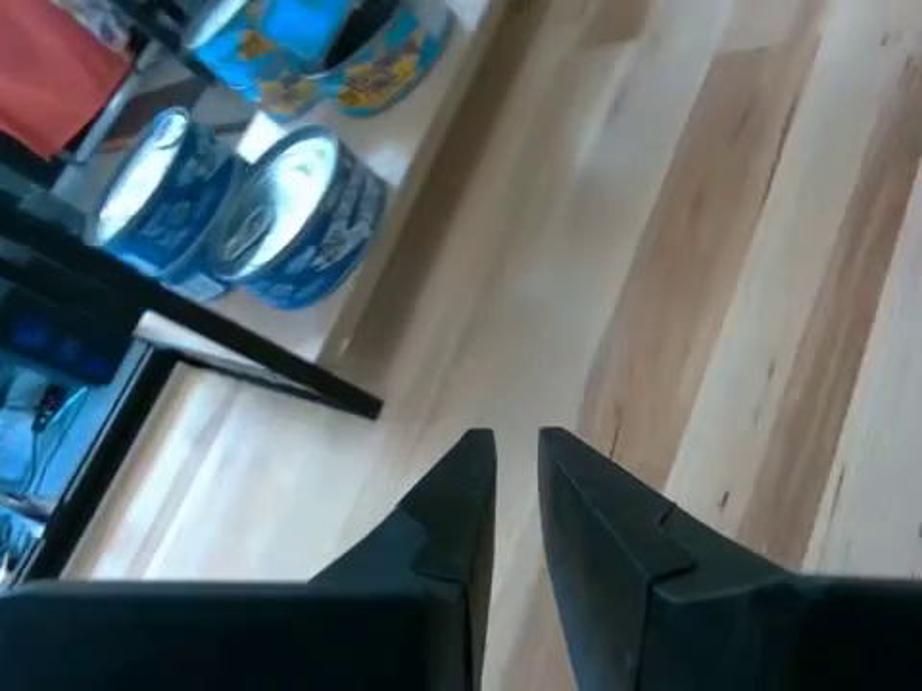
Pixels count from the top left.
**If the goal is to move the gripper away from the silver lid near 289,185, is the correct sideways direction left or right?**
right

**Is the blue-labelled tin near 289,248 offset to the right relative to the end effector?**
No

